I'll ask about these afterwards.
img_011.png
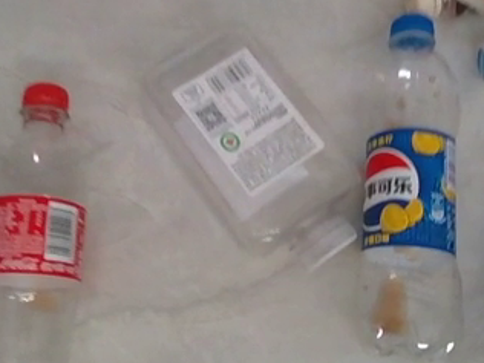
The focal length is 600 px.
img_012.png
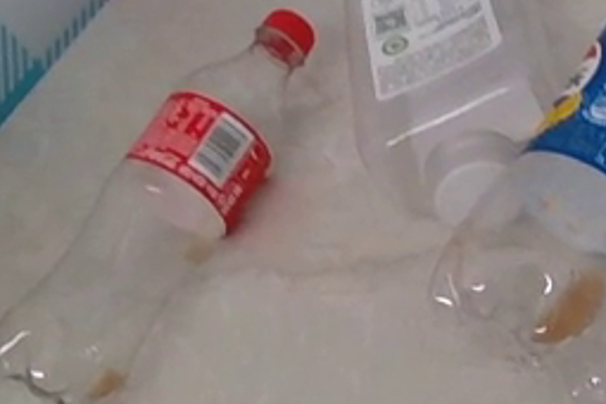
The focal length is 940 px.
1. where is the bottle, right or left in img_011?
right
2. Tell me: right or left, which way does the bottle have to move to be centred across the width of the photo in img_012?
right
